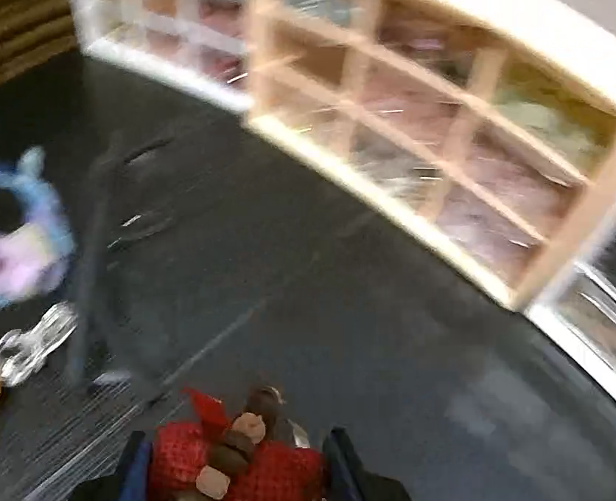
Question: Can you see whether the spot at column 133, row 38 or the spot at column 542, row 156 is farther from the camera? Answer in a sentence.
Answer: As for the spot at column 133, row 38 and the spot at column 542, row 156, the farther away is the spot at column 133, row 38.

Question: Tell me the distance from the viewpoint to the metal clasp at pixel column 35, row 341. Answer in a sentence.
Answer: The metal clasp at pixel column 35, row 341 is at a depth of 0.148 m.

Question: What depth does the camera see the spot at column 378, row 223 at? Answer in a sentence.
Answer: The z-distance from the camera to the spot at column 378, row 223 is 0.227 m.

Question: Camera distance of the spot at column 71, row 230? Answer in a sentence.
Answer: The camera is separated from the spot at column 71, row 230 by 0.200 m.

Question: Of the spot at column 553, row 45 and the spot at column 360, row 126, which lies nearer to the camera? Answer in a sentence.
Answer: Weighing the spot at column 553, row 45 against the spot at column 360, row 126 for camera distance, the nearer is the spot at column 553, row 45.

